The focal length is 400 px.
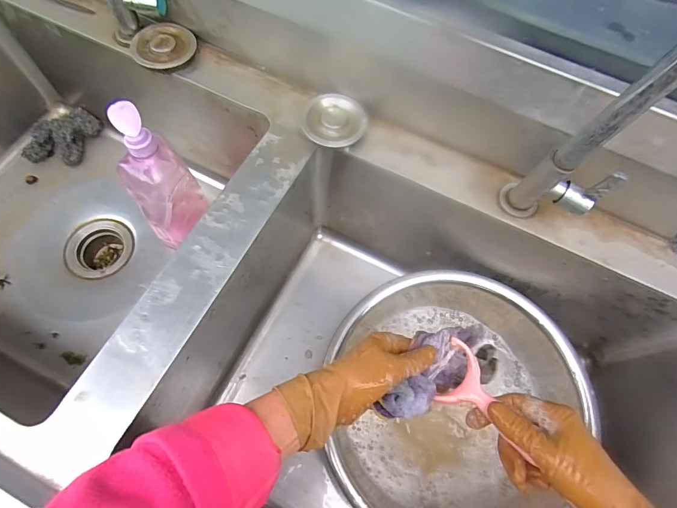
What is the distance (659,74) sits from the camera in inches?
11.36

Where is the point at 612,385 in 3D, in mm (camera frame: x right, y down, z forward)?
(390, 187, 577)

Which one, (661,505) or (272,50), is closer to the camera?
(661,505)

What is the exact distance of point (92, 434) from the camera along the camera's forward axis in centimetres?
35.7

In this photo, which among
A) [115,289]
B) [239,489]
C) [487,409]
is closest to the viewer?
[239,489]

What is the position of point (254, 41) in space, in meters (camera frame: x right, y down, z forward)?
(-0.111, -0.279, 0.530)

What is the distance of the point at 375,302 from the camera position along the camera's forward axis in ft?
1.85

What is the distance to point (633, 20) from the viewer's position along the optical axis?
0.38 m

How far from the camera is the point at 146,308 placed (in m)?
0.41

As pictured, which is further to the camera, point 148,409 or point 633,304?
point 633,304

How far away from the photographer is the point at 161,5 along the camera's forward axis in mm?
526

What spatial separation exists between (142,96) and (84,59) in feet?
0.34

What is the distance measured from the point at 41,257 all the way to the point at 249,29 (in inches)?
21.72

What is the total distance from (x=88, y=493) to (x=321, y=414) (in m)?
0.16

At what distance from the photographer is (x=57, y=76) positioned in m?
0.74

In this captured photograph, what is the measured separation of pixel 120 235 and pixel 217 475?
0.57 meters

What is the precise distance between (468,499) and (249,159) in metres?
0.53

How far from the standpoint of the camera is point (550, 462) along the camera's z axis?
1.052ft

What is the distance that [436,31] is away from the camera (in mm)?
418

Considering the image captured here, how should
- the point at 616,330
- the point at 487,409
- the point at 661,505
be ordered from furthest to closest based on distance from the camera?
the point at 616,330, the point at 661,505, the point at 487,409

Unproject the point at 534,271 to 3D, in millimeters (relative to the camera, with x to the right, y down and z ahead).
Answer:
(261, 23, 537)

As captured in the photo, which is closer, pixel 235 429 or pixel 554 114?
pixel 235 429

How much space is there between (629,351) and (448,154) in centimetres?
38.0
